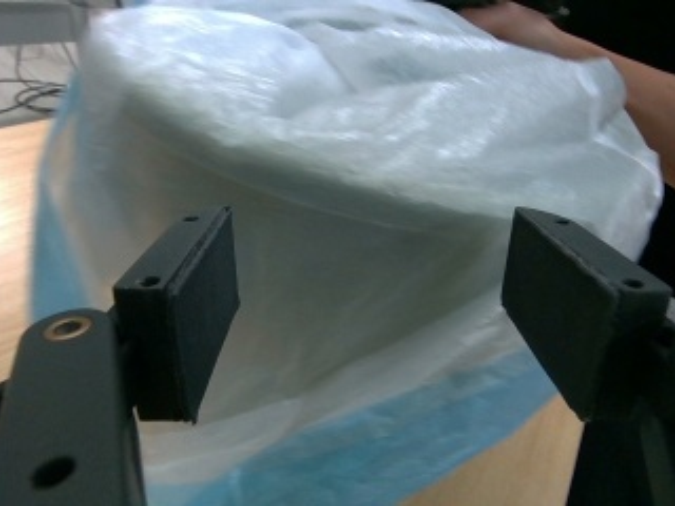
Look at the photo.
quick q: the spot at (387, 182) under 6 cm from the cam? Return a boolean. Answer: False
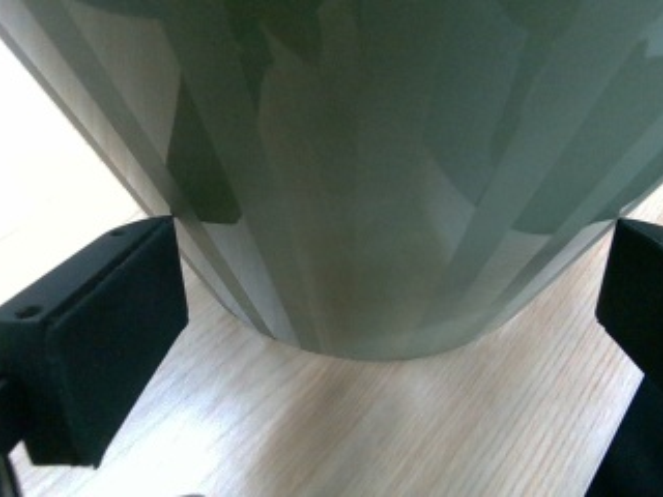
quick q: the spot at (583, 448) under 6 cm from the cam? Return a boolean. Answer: False
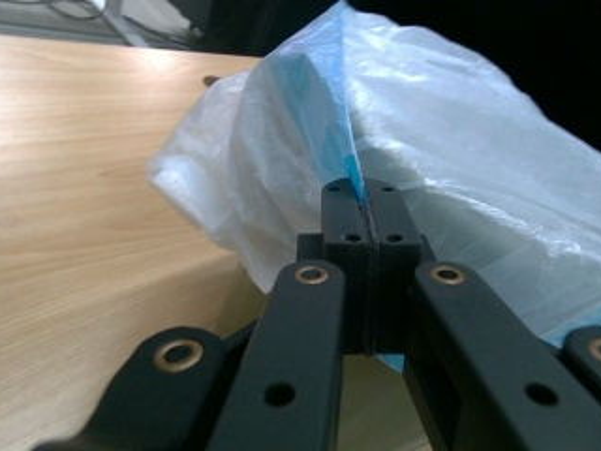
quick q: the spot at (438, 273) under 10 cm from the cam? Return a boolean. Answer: True
